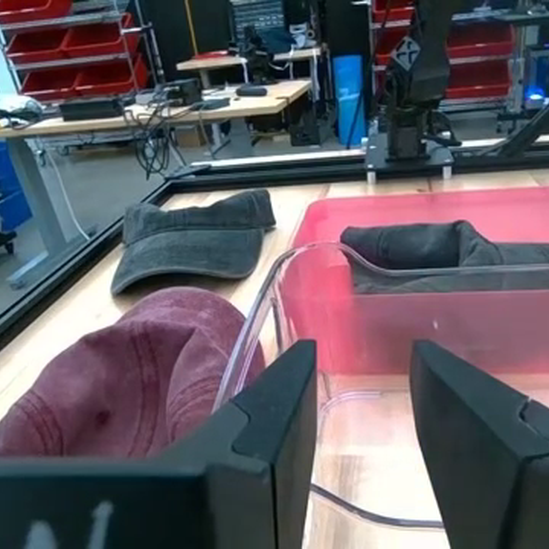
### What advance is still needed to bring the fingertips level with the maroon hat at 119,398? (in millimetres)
Roughly 162 millimetres ahead of the tips.

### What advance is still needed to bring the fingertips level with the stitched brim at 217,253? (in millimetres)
Roughly 380 millimetres ahead of the tips.

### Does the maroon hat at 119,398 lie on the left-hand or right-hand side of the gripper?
The maroon hat at 119,398? left.

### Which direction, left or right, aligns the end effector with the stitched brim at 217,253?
Left, judging by the image.

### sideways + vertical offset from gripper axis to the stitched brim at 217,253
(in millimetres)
It's 116 millimetres to the left and 90 millimetres down in the gripper's frame.

